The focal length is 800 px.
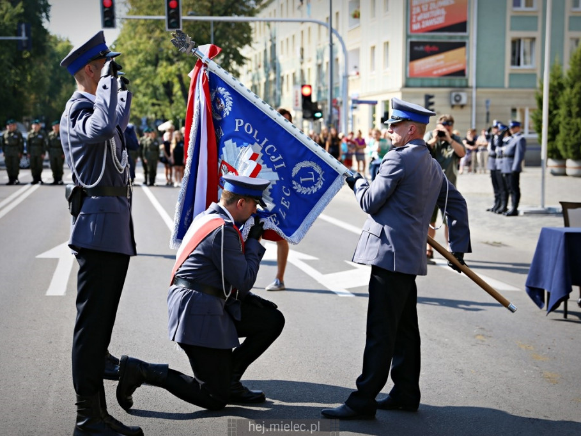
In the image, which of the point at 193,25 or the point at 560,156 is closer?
the point at 560,156

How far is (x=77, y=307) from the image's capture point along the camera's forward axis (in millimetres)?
4568

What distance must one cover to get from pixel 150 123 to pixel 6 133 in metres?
48.0

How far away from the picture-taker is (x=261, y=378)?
227 inches

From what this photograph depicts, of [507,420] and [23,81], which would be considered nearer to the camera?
[507,420]

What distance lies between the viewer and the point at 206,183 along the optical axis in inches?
222

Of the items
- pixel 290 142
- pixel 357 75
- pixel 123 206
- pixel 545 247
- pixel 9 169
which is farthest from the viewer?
pixel 357 75

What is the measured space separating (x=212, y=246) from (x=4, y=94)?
56.3 metres

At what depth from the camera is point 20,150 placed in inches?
1098

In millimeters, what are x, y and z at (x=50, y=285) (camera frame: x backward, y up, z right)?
(-9266, -782, -2788)

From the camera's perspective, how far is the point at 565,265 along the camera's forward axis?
300 inches

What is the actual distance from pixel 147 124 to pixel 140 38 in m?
19.6

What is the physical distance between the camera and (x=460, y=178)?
1182 inches

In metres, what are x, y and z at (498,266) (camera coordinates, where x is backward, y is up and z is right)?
(-11.19, -0.67, 2.90)

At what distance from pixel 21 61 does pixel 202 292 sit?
57273 millimetres

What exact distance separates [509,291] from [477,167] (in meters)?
28.8

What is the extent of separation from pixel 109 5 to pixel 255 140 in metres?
19.9

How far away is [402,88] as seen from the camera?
1657 inches

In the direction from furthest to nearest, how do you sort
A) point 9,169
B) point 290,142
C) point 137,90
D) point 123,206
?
point 137,90 → point 9,169 → point 290,142 → point 123,206

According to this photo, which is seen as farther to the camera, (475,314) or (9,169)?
(9,169)

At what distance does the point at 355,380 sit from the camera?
5762 millimetres

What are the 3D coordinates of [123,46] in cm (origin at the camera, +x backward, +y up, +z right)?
(-6826, 1465, -1425)

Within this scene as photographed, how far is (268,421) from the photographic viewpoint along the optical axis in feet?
16.0
